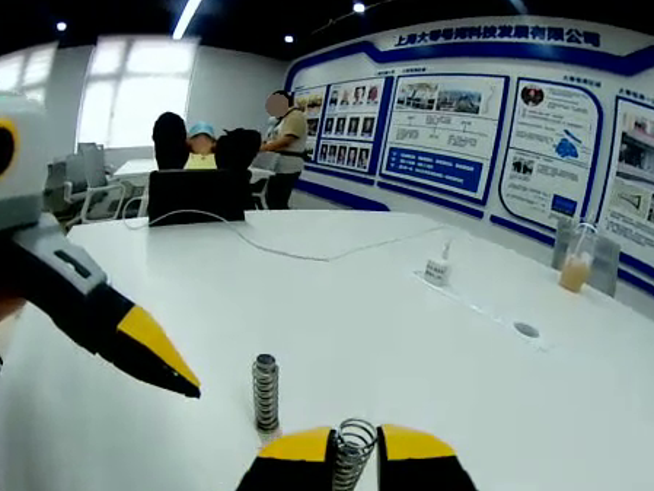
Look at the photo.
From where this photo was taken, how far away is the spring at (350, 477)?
About 10.6 centimeters.

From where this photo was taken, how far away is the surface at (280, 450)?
About 7.5 centimeters.

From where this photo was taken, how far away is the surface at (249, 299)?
About 34.6 centimeters.

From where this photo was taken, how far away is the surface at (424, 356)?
About 27.8 centimeters.

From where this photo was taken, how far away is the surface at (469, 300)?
About 42.9 centimeters.

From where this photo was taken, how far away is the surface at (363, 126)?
About 312.4 centimeters.

